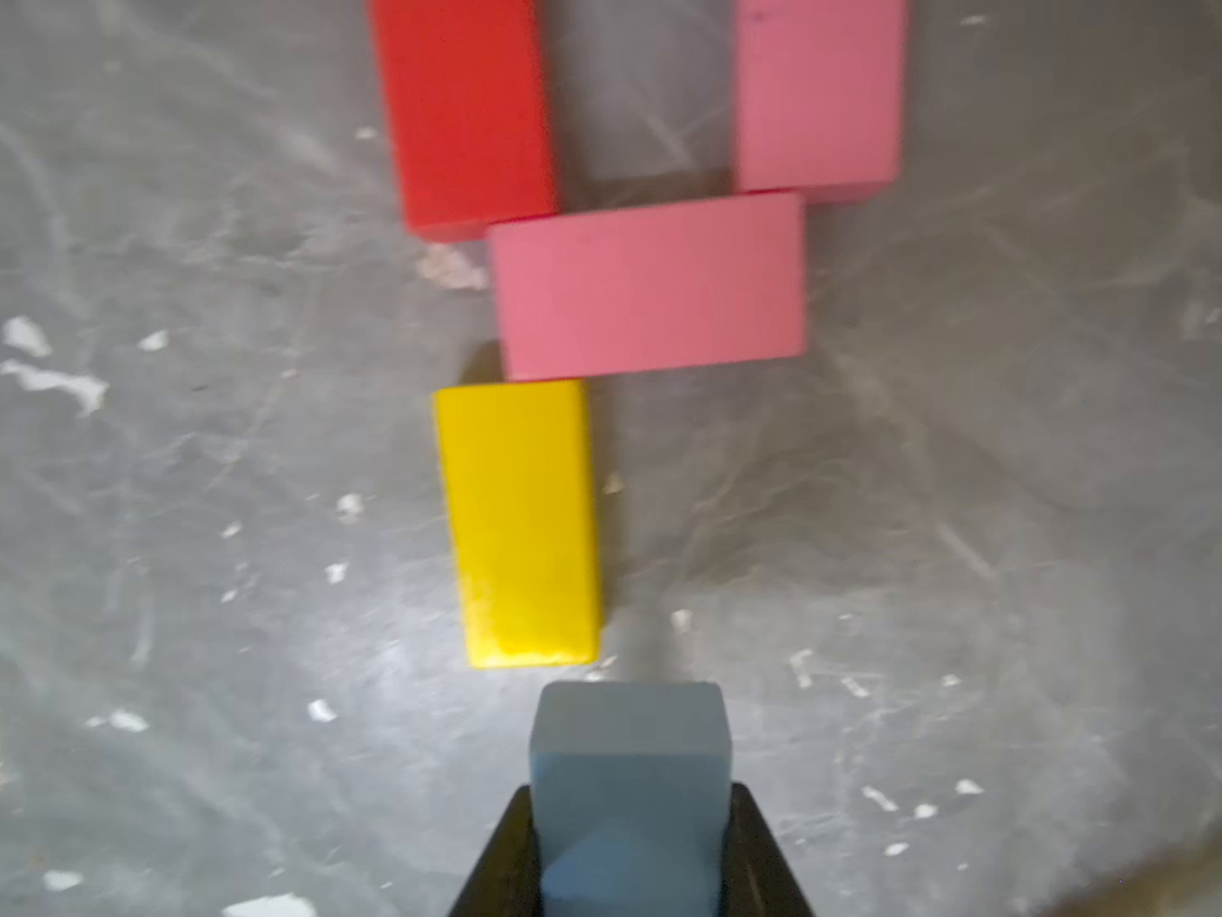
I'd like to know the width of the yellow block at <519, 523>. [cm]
Something like 3.3 centimetres.
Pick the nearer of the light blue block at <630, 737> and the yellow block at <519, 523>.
The light blue block, by the look of it.
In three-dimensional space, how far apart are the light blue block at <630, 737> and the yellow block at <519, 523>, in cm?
That's roughly 5.6 centimetres.
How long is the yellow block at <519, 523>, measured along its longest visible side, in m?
Roughly 0.060 metres.
